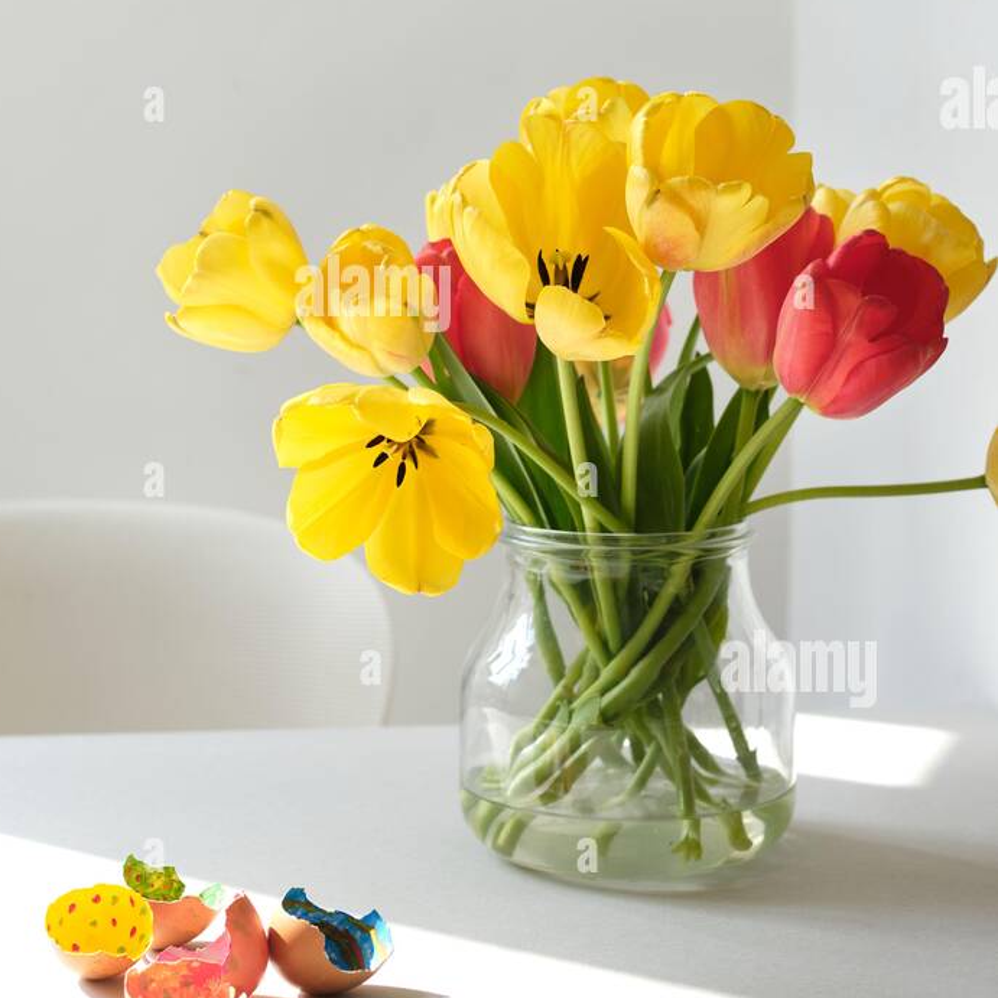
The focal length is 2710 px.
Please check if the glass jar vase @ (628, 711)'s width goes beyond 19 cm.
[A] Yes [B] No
[B]

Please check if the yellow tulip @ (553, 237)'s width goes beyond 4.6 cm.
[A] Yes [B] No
[A]

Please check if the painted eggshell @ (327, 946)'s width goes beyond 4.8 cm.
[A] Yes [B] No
[B]

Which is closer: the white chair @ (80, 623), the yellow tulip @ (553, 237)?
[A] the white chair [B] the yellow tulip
[B]

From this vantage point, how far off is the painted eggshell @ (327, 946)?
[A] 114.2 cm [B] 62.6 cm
[A]

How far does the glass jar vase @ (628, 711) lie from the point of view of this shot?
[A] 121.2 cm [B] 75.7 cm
[A]

